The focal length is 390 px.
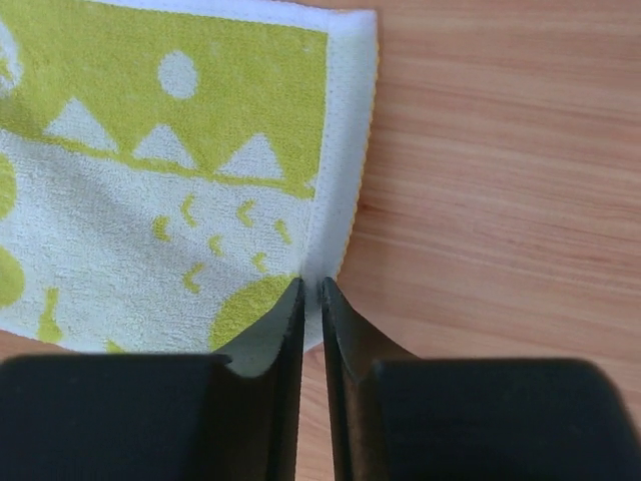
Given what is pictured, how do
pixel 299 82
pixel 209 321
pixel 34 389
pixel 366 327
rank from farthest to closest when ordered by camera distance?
pixel 209 321 → pixel 299 82 → pixel 366 327 → pixel 34 389

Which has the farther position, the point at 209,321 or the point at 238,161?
the point at 209,321

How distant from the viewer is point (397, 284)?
0.473 feet

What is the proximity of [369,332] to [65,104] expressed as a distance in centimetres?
13.2

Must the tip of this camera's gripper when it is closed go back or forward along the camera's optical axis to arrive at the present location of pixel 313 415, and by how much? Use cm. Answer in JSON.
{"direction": "forward", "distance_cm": 2.4}

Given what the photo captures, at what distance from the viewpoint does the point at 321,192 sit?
0.13 m

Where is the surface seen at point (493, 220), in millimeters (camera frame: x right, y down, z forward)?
(60, -6, 131)

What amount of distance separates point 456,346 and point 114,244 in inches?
5.54

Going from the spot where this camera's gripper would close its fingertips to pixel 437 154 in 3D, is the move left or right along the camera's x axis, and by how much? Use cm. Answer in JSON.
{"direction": "right", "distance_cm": 4.0}

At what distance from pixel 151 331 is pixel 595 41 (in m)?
0.19

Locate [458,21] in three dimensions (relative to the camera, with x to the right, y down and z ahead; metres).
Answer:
(0.041, -0.063, 0.112)

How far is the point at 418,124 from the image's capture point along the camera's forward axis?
0.12 m

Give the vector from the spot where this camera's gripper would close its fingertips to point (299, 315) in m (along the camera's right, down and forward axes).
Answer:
(-0.004, 0.002, -0.034)

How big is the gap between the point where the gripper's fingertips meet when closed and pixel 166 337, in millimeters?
67

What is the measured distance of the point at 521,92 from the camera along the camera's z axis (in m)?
0.12

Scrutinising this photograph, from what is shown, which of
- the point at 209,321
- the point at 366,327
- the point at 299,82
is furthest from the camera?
the point at 209,321

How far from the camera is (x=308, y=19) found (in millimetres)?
118

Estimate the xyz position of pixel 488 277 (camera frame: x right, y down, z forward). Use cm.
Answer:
(6.1, 1.4, 13.8)

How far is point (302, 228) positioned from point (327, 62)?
0.182 feet

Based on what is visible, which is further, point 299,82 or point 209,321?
point 209,321

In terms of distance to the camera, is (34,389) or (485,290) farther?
(485,290)

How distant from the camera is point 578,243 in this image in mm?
129

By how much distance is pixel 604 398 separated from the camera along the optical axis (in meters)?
0.03

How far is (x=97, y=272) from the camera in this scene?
0.16 meters

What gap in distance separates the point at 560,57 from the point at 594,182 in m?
0.04

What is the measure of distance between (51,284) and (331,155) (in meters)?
0.13

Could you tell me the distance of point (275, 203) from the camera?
5.45 inches
